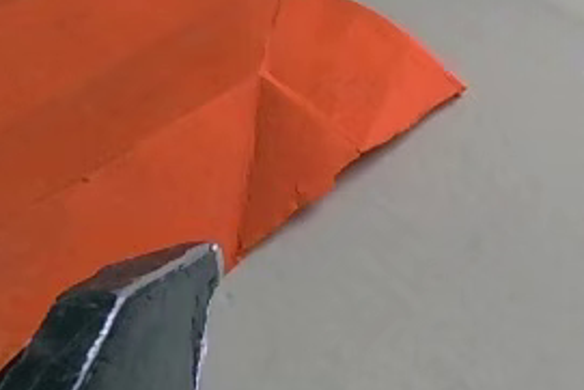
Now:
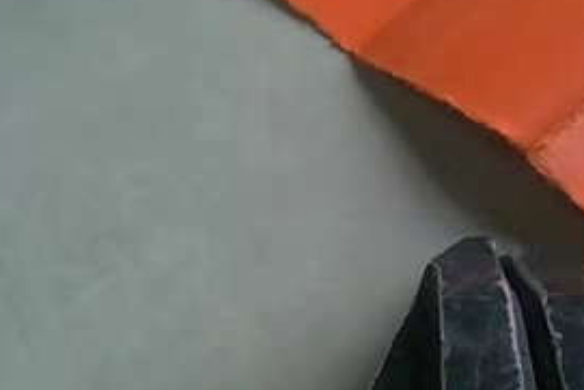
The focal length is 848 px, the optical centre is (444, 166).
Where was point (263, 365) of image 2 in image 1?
out of view
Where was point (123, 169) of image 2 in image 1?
out of view
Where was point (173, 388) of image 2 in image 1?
out of view
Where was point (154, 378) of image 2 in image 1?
out of view
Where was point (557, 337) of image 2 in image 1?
on the gripper
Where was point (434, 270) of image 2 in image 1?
on the gripper
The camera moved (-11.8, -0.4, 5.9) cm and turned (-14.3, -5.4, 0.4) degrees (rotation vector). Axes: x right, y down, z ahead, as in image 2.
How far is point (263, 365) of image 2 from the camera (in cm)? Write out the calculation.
Match in image 1: out of view, so can't triangulate
Depth ~ 10.3 cm
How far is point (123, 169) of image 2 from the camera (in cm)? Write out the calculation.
Match in image 1: out of view, so can't triangulate
Depth ~ 11.8 cm
